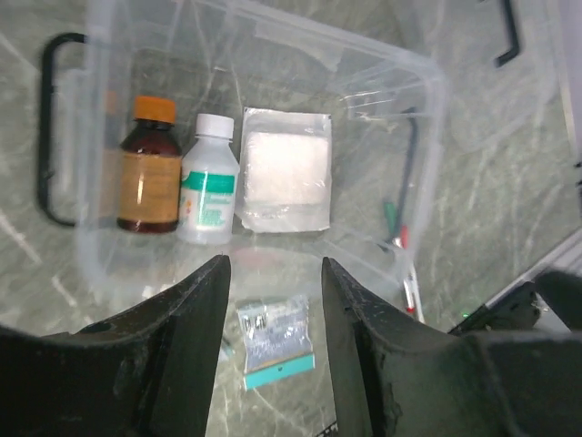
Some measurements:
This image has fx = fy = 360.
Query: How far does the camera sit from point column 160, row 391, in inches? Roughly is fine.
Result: 3 in.
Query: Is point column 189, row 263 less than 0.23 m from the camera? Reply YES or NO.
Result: NO.
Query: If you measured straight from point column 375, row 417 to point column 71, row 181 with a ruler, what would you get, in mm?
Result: 288 mm.
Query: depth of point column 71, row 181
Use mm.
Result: 276 mm.
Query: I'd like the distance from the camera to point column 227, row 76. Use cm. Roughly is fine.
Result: 30 cm.
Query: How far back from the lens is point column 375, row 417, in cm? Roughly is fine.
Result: 7 cm.
